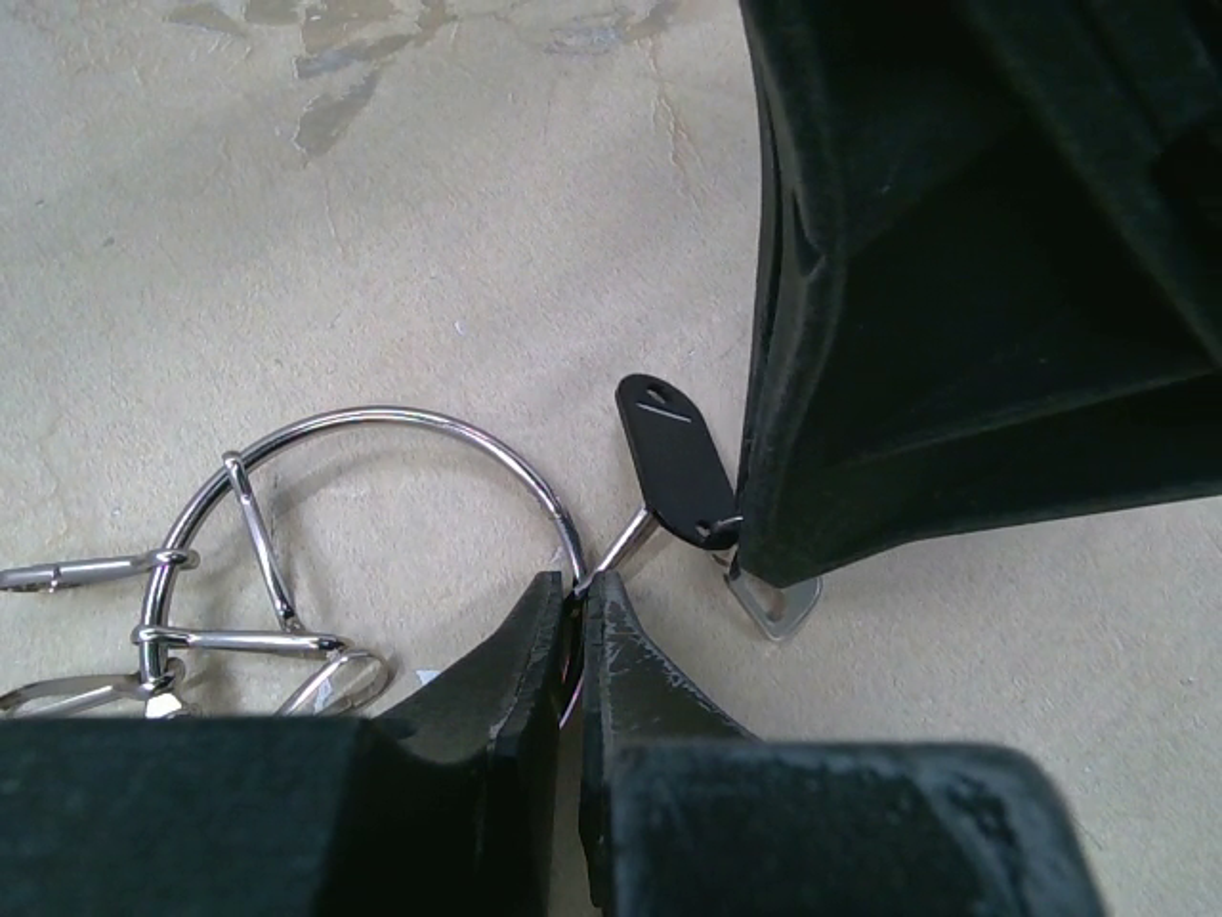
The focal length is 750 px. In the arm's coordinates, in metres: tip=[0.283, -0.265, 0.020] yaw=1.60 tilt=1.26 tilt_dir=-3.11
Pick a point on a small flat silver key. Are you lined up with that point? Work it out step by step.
Small flat silver key: at (774, 602)
Going straight down, the gripper lands at: (580, 597)
Gap right in the image ~ 0.041 m
Gap up in the image ~ -0.001 m
Image right, in the arm's axes = (cos(yaw), sin(yaw)) = (cos(1.60), sin(1.60)) = (-0.029, 1.000)
Image up, in the arm's axes = (-sin(yaw), cos(yaw)) = (-1.000, -0.029)
Move = gap right * image right + gap up * image up = 0.041 * (-0.029, 1.000) + (-0.001) * (-1.000, -0.029) = (0.000, 0.041) m
Target = tip + move = (0.283, -0.265) + (0.000, 0.041) = (0.283, -0.224) m
Distance to move = sqrt(0.000**2 + 0.041**2) = 0.041 m
Lined up (within 0.02 m)? 0.041 >= 0.02, so no
